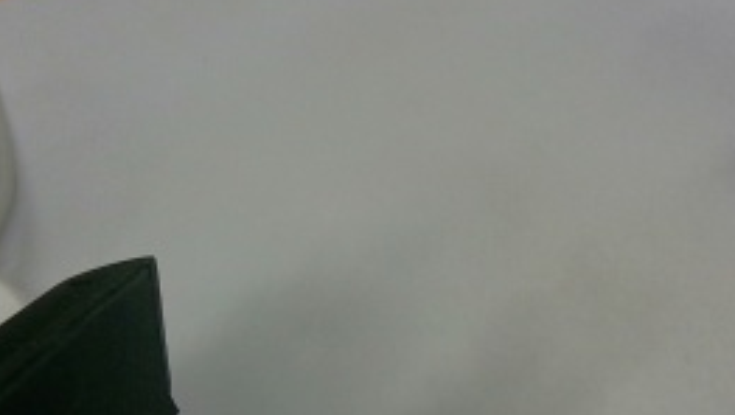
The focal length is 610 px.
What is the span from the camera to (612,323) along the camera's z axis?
0.754 ft

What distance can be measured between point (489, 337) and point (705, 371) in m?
0.08

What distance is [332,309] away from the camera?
0.23 metres

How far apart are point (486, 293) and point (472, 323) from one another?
15mm

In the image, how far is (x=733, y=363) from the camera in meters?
0.22

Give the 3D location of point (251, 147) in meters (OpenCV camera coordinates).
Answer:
(-0.051, -0.026, 0.276)

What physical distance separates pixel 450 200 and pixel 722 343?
0.12 m

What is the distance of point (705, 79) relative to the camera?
31.9cm

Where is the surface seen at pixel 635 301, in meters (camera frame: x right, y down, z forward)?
(0.108, 0.038, 0.236)

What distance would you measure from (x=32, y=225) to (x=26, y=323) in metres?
0.20

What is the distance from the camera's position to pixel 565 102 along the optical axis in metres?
0.30

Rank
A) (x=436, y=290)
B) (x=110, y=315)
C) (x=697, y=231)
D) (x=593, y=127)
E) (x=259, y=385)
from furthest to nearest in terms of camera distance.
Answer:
(x=593, y=127)
(x=697, y=231)
(x=436, y=290)
(x=259, y=385)
(x=110, y=315)

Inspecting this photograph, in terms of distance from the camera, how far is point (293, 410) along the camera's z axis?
0.20 metres

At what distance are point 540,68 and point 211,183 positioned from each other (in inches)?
6.92

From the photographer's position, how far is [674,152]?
28.6 cm

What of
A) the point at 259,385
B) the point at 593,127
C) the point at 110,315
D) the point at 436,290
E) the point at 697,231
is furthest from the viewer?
the point at 593,127

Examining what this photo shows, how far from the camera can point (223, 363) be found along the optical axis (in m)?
0.21

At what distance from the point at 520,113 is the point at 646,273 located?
0.325ft

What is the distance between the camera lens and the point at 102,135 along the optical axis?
10.83 inches

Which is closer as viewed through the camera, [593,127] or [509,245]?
[509,245]

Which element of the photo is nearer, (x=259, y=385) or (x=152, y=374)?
(x=152, y=374)

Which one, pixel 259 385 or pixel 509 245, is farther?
pixel 509 245

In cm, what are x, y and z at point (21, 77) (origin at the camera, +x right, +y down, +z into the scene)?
(-15.8, -5.9, 29.4)
